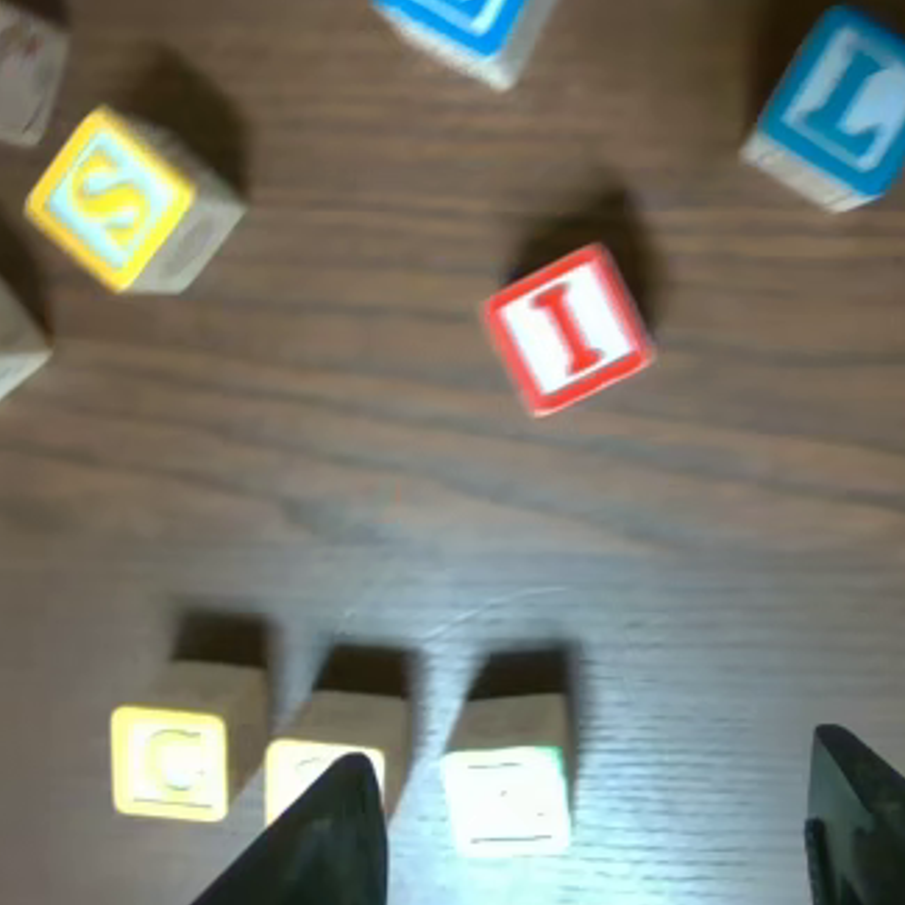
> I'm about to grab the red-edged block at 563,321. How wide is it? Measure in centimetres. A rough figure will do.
3
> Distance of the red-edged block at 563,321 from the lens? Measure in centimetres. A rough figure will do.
20
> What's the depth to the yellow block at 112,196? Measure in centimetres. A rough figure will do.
20
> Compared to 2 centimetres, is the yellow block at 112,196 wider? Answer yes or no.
yes
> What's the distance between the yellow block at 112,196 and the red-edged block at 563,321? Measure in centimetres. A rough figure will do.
11
